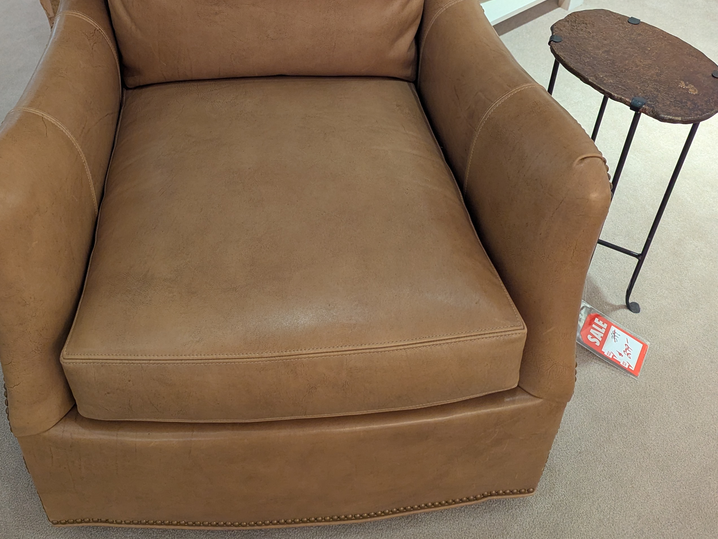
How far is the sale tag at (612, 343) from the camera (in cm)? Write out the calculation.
Opposite edges: (578, 320), (643, 363)
Physical span ≈ 14.5 cm
Span in pixels = √((643 - 578)² + (363 - 320)²) = 78 px
Focal length ≈ 800 px
Depth = focal length × physical span / span in pixels = 800 × 14.5 / 78 = 148.7 cm
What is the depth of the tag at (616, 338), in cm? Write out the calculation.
Opposite edges: (578, 320), (643, 363)
Physical span ≈ 14.5 cm
Span in pixels = √((643 - 578)² + (363 - 320)²) = 78 px
Depth = focal length × physical span / span in pixels = 800 × 14.5 / 78 = 148.7 cm
